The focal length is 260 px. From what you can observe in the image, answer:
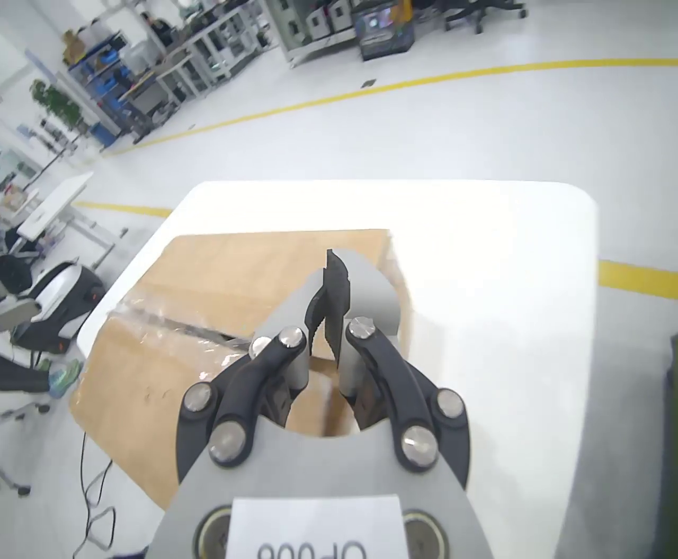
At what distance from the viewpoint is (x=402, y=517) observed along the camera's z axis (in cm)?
4.3

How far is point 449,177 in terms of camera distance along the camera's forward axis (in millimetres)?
1258

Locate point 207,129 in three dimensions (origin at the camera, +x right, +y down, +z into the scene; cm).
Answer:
(-156.2, -169.0, 310.0)

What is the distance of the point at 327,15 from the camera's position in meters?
2.545

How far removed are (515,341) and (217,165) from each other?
105.01 inches

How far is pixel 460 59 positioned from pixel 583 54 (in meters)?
0.783

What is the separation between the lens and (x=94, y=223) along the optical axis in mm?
1689

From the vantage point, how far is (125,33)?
379.6 centimetres

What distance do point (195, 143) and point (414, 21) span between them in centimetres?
271.3

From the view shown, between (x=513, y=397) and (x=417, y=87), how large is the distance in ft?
7.121

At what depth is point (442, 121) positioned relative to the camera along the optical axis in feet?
4.949

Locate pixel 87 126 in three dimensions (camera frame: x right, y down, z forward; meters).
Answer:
(-4.387, -2.473, 4.206)

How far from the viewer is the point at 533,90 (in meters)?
1.360

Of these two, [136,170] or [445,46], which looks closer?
[445,46]

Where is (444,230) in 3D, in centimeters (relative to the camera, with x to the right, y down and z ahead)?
(16.7, -5.4, 38.0)

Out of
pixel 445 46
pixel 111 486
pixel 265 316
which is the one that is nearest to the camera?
pixel 265 316

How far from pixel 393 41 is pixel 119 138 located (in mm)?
5103

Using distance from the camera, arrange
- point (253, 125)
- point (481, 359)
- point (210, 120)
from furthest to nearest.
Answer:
point (210, 120) > point (253, 125) > point (481, 359)

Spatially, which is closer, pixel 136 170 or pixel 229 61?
pixel 136 170

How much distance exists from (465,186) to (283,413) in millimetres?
435

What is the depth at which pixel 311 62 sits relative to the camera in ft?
9.678

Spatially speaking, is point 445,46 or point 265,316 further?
point 445,46

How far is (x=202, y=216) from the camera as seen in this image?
708mm
